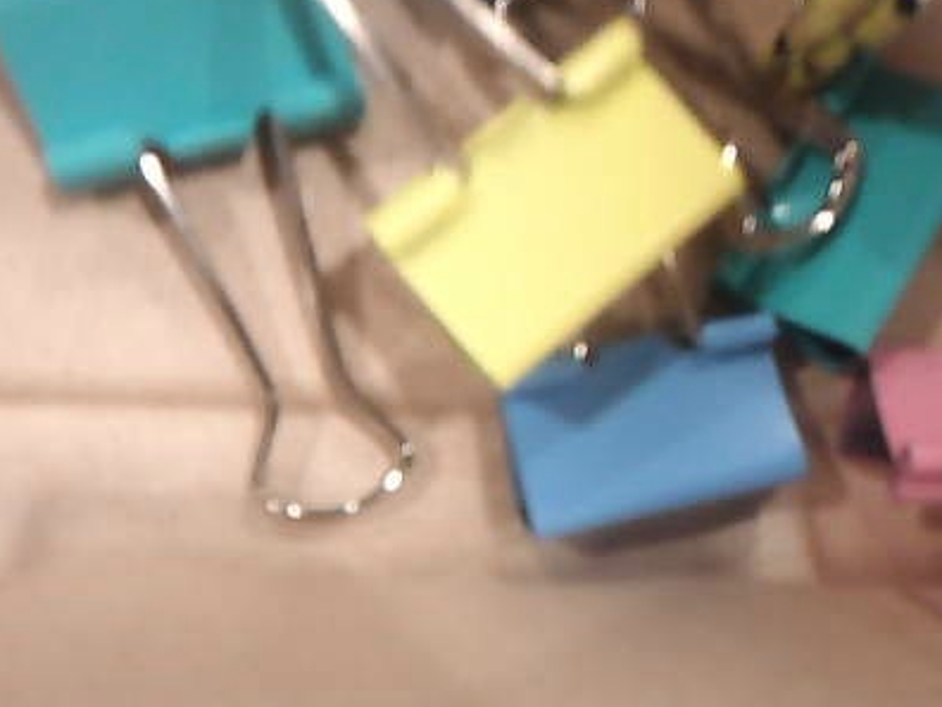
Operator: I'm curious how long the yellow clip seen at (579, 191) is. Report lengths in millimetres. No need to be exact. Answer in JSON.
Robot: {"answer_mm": 25}
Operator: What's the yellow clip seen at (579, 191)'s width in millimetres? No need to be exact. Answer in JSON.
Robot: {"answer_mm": 16}
